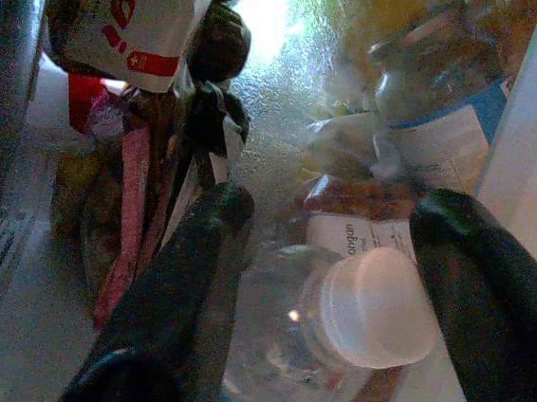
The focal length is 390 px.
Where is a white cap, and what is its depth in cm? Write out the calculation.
Position in the image: (378, 320)
Edge pixels: (356, 255), (393, 365)
Size in the image = √((393 − 356)² + (365 − 255)²) = 116 px
Actual size ≈ 2.7 cm
Depth = focal length × actual size ÷ size in the image = 390 × 2.7 ÷ 116 = 9.1 cm
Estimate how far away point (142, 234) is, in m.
0.305
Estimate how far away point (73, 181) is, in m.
0.331
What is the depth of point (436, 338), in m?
0.098
